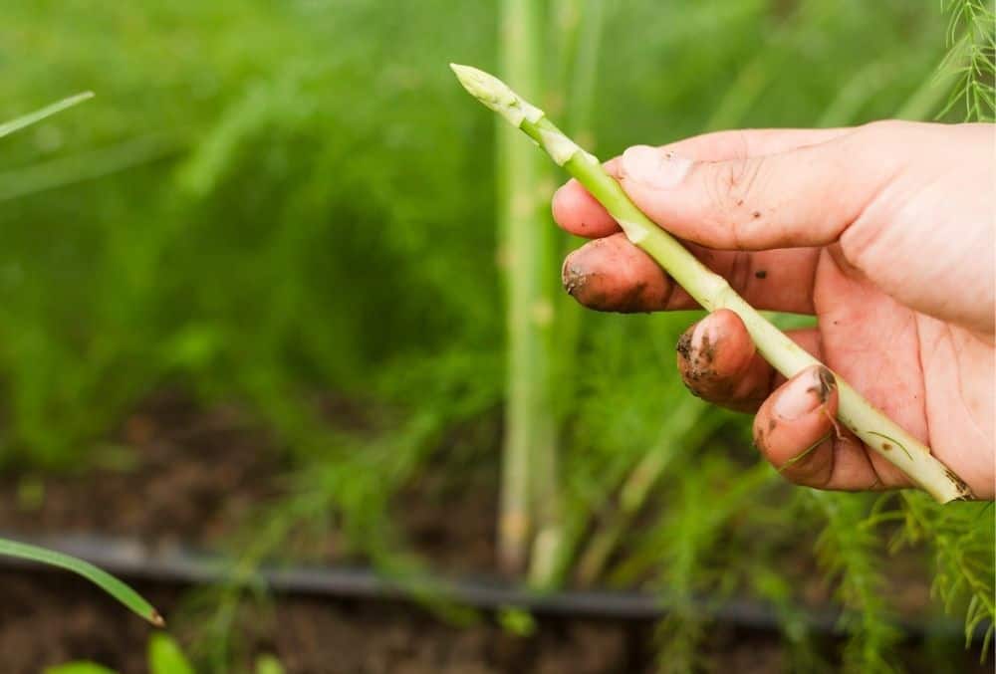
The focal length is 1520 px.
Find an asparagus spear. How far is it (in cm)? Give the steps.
Pixel: (713, 287)
Endpoints: (450, 64), (968, 498)
Size in pixels = √((968 - 450)² + (498 - 64)²) = 676 px
Actual size ≈ 16.5 cm
Distance = focal length · actual size / size in pixels = 1520 · 16.5 / 676 = 37.1 cm
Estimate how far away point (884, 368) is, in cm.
42.5
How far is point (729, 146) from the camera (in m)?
0.42
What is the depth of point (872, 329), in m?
0.43
